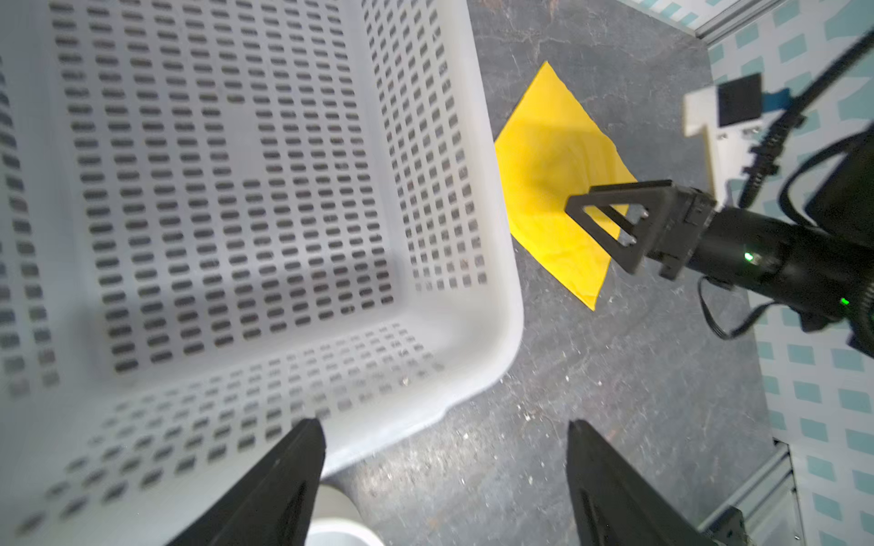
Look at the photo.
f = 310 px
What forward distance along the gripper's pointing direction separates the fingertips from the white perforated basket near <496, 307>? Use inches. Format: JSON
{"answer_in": 4}

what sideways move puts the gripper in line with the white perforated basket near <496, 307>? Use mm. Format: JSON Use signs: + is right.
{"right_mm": 35}

